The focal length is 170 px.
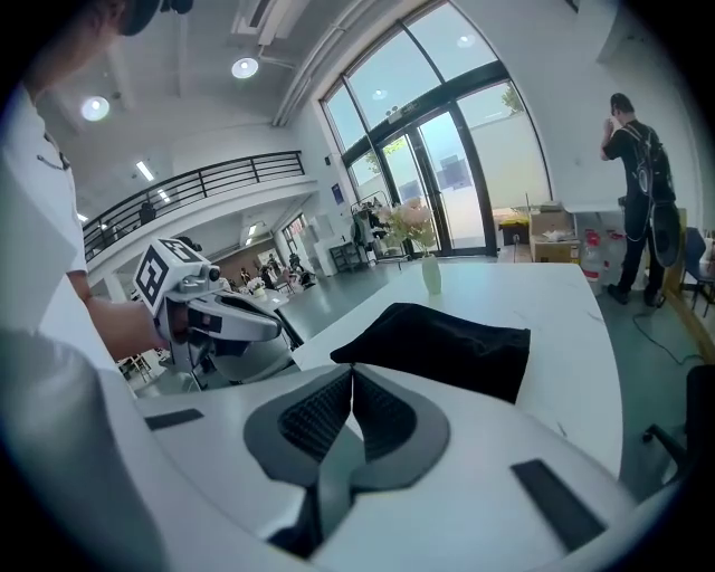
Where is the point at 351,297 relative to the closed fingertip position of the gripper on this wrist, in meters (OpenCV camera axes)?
(-0.046, 0.242, 2.670)

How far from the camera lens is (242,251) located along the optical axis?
493.4cm

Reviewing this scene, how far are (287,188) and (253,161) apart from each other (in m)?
1.102

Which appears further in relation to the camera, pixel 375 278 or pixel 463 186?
pixel 375 278

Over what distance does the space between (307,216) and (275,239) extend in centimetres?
156.2

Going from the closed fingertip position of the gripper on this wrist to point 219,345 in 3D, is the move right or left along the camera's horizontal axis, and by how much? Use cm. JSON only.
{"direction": "left", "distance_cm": 15.5}

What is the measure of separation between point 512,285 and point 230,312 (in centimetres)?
63.4

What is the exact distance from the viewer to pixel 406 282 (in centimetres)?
68.0

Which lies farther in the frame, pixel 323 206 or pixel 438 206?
pixel 323 206

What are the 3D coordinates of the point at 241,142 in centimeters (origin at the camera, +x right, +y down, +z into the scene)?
(-268.2, -327.9, 289.9)

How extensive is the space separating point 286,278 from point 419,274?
4486 millimetres

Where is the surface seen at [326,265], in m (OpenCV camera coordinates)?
(-0.734, -0.386, 4.419)

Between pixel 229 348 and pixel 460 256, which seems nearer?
pixel 229 348

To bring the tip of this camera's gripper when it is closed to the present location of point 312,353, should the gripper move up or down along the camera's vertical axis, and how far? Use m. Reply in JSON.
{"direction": "down", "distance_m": 0.153}

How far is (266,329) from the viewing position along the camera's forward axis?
168 mm

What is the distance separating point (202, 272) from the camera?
0.583ft

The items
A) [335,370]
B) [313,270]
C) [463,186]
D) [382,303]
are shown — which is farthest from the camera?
[313,270]

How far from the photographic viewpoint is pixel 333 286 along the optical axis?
3619 mm

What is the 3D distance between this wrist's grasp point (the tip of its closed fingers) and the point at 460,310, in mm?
408

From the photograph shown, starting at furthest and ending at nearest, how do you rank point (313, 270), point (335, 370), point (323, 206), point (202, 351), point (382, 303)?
point (313, 270) → point (323, 206) → point (382, 303) → point (202, 351) → point (335, 370)

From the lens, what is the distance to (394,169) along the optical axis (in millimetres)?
2915

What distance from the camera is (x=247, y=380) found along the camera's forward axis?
2.773ft

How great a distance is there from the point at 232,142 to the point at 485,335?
5.170m

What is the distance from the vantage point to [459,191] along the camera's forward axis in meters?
2.298

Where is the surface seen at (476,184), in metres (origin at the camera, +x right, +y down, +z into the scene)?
(1.842, -1.437, 2.027)

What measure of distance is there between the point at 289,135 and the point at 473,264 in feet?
17.999

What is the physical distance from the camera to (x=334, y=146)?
3277mm
